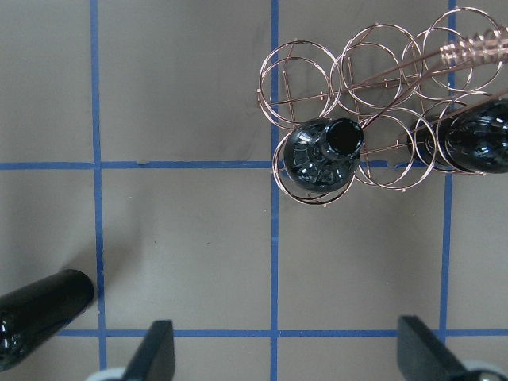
### Say whether I should move up or down, in my camera's view, to point at the bottle at (314, 168).
up

### How far forward until the jaws are level with the bottle at (314, 168)? I need it in centimetres. Just the number.
16.7

### Operator check: the bottle at (314, 168) left or right of TCP?
right

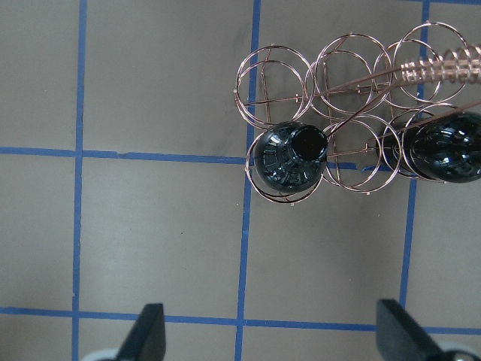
### Say whether I should move up or down, in my camera's view, to point at the bottle at (291, 150).
up

### How far forward until the jaws are level with the bottle at (291, 150)? I need it in centimetres. Just the number.
9.2

### Operator check: the bottle at (291, 150) left or right of TCP?
right

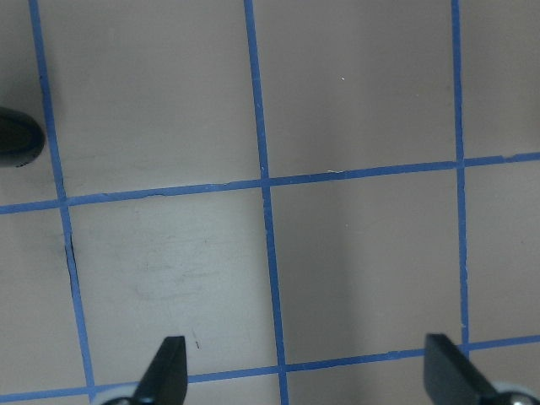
### Say whether I should move up or down, in my camera's view, to point at the bottle at (21, 134).
up

### How far forward until the jaws are level with the bottle at (21, 134)? I need it in centimetres. Just the number.
26.1

### Operator check: the bottle at (21, 134) left or right of TCP?
left

